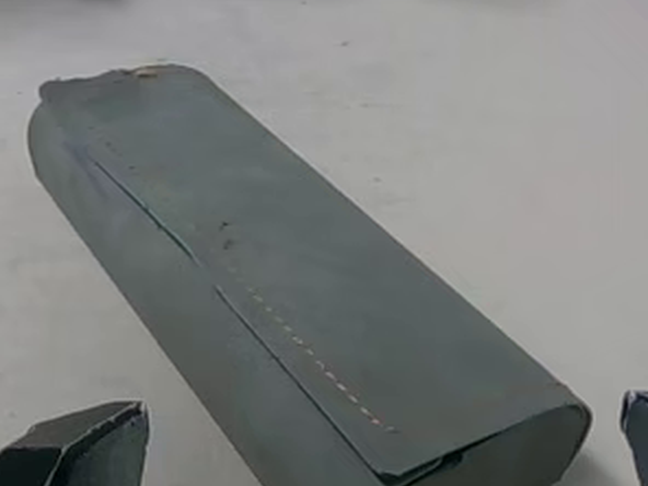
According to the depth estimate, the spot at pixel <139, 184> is 19.6 centimetres from the camera.
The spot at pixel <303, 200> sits 19.8 centimetres from the camera.
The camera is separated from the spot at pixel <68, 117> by 21.9 centimetres.
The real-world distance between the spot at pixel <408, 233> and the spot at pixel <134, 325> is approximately 8.3 centimetres.
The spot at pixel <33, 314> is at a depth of 19.1 centimetres.
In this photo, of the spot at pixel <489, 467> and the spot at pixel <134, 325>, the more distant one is the spot at pixel <134, 325>.
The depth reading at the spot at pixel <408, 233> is 23.9 centimetres.
